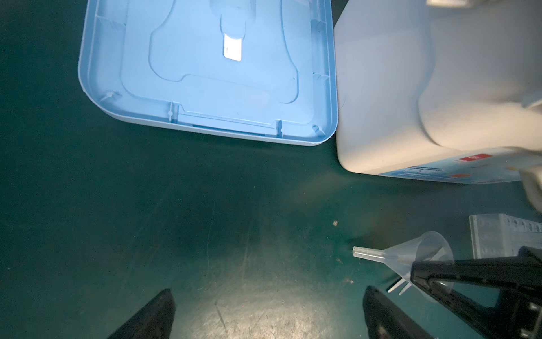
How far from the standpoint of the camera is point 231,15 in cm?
20.8

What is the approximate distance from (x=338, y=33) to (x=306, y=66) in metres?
0.051

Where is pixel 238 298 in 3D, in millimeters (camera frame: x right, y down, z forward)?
(-26, 99, 170)

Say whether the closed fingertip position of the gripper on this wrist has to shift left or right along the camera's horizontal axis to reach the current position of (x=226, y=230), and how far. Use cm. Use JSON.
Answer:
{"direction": "left", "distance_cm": 3.8}

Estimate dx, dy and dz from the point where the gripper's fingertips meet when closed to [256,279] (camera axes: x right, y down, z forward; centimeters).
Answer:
(-1.0, 3.6, 8.3)

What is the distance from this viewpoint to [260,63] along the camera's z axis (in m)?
0.210

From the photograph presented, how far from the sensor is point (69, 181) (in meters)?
0.147

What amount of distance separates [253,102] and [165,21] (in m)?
0.111

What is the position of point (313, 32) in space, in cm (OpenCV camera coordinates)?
(5.7, -17.3, 23.8)

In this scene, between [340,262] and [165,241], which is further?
[340,262]

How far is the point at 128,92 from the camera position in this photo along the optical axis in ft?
0.542

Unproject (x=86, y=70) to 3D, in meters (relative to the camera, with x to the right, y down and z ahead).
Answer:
(-0.149, -0.084, 0.155)

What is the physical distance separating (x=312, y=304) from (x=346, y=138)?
0.536 feet

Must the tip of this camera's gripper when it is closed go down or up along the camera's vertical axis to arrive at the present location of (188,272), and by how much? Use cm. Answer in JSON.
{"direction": "down", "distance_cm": 2.3}

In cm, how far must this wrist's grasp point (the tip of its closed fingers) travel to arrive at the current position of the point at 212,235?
9.2

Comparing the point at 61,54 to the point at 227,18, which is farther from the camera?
the point at 227,18

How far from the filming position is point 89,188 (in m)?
0.150

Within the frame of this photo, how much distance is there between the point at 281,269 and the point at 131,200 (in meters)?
0.146

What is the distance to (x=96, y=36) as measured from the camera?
0.538ft

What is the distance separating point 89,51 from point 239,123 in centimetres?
13.4

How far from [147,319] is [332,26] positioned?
0.306 m

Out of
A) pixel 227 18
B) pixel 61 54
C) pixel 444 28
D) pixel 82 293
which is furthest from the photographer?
pixel 227 18

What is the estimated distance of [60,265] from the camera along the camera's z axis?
0.137m

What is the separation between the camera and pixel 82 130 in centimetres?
15.5

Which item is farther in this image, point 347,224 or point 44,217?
point 347,224

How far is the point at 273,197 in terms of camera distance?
0.195 metres

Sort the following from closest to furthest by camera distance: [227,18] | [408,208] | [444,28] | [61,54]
1. [444,28]
2. [61,54]
3. [227,18]
4. [408,208]
